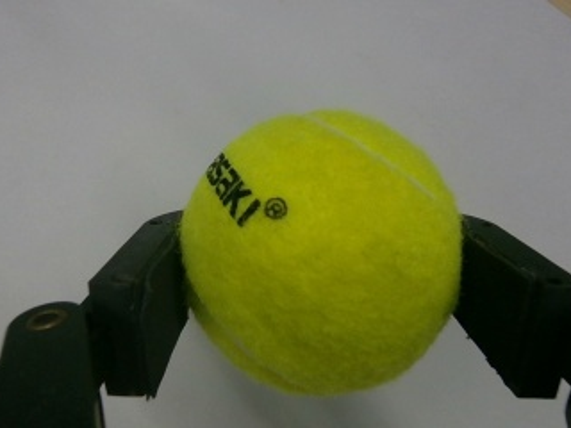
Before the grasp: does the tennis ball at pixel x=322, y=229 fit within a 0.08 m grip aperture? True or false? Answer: True.
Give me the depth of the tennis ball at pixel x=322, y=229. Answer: The tennis ball at pixel x=322, y=229 sits about 6.9 cm away.
